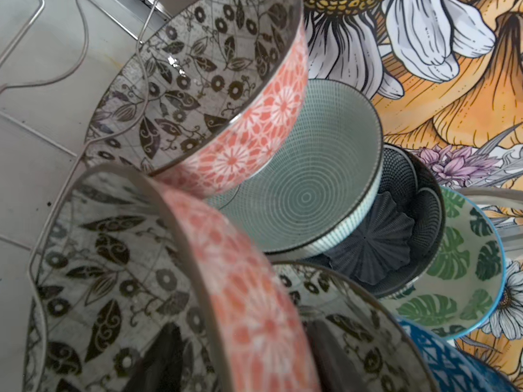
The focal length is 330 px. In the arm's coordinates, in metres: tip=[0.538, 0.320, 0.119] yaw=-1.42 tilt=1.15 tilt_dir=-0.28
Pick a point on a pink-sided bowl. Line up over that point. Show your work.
Pink-sided bowl: at (225, 59)
Spot straight below the gripper: (94, 345)
Gap right in the image: about 0.020 m
Gap up in the image: about 0.140 m
Image right, in the arm's axes = (cos(yaw), sin(yaw)) = (cos(-1.42), sin(-1.42)) = (0.150, -0.989)
Image up, in the arm's axes = (-sin(yaw), cos(yaw)) = (0.989, 0.150)
Move = gap right * image right + gap up * image up = 0.020 * (0.150, -0.989) + 0.140 * (0.989, 0.150) = (0.141, 0.001) m
New position = tip + move = (0.538, 0.320) + (0.141, 0.001) = (0.679, 0.321) m
Distance to move = sqrt(0.141^2 + 0.001^2) = 0.141 m
Lined up before the move (within 0.02 m)? 0.141 >= 0.02, so no
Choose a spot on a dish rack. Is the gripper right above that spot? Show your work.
Dish rack: at (30, 29)
Spot straight below the gripper: (94, 345)
Gap right in the image: about -0.071 m
Gap up in the image: about 0.153 m
Image right, in the arm's axes = (cos(yaw), sin(yaw)) = (cos(-1.42), sin(-1.42)) = (0.150, -0.989)
Image up, in the arm's axes = (-sin(yaw), cos(yaw)) = (0.989, 0.150)
Move = gap right * image right + gap up * image up = -0.071 * (0.150, -0.989) + 0.153 * (0.989, 0.150) = (0.141, 0.093) m
New position = tip + move = (0.538, 0.320) + (0.141, 0.093) = (0.679, 0.413) m
Distance to move = sqrt(0.141^2 + 0.093^2) = 0.169 m
Lined up (within 0.02 m)? 0.169 >= 0.02, so no
